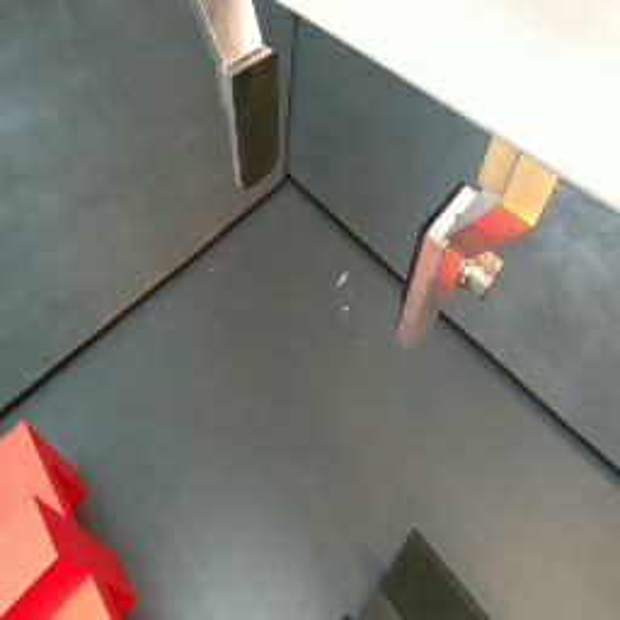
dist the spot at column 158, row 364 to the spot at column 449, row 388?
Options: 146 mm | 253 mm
253 mm
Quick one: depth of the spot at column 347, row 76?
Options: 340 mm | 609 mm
340 mm
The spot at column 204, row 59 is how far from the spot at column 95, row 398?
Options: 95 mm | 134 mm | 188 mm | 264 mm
264 mm
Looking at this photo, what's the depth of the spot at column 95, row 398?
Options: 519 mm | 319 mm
319 mm
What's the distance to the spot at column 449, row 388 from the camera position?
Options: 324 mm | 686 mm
324 mm
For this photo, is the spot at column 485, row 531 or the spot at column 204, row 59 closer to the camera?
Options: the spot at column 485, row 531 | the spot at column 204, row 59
the spot at column 485, row 531
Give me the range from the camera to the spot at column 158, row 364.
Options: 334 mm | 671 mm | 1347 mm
334 mm
